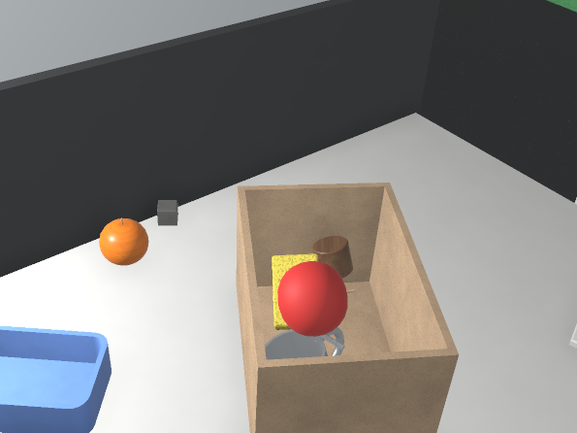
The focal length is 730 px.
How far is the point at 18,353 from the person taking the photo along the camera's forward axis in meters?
0.90

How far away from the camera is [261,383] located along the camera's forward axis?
0.71 meters

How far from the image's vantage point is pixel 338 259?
3.025 feet

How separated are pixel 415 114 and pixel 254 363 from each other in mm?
856

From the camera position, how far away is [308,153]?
4.296 ft

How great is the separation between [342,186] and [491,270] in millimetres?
300

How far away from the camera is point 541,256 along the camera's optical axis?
1114 millimetres

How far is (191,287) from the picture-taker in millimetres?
1020

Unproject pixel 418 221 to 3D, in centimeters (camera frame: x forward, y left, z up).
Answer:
(116.9, -21.1, -0.9)

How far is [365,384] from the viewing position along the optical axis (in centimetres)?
72.6

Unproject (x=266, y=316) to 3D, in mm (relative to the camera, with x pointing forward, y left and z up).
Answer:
(979, 30, -134)

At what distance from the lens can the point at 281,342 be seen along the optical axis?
2.772 ft

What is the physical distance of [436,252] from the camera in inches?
43.65

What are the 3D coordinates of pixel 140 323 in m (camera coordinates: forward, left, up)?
(0.961, 0.195, -0.141)
